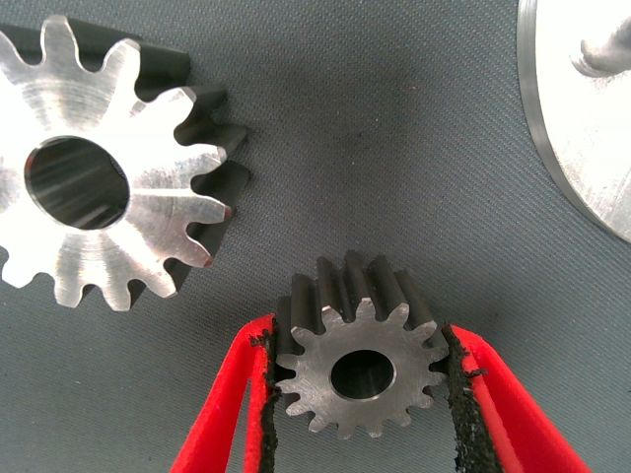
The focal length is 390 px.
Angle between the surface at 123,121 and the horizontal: 2°
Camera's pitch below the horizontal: 67°
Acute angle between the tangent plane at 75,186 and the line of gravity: 46°
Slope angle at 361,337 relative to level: 2°
